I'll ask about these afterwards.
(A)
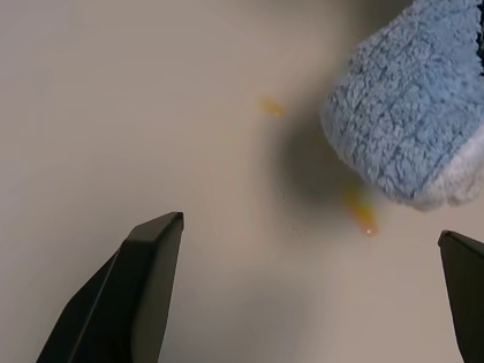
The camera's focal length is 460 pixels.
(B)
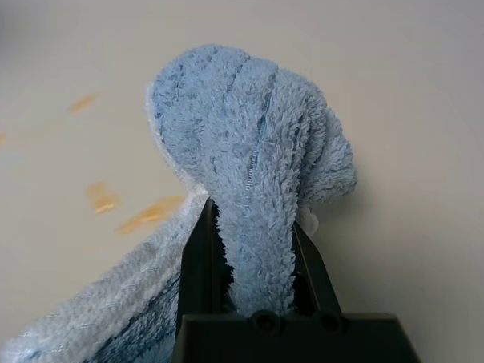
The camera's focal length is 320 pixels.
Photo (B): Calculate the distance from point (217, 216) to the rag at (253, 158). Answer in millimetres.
Point (217, 216) and the rag at (253, 158) are 25 millimeters apart.
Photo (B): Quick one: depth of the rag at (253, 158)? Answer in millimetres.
The z-distance from the camera to the rag at (253, 158) is 110 millimeters.
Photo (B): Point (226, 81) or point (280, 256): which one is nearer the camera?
Measured from the camera, the closer of point (226, 81) and point (280, 256) is point (280, 256).
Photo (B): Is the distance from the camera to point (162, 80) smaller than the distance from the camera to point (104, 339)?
no
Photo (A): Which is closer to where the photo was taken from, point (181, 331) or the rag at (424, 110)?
Between point (181, 331) and the rag at (424, 110), the one that comes first in depth is the rag at (424, 110).
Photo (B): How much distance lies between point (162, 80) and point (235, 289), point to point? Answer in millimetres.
The distance of point (162, 80) from point (235, 289) is about 90 millimeters.
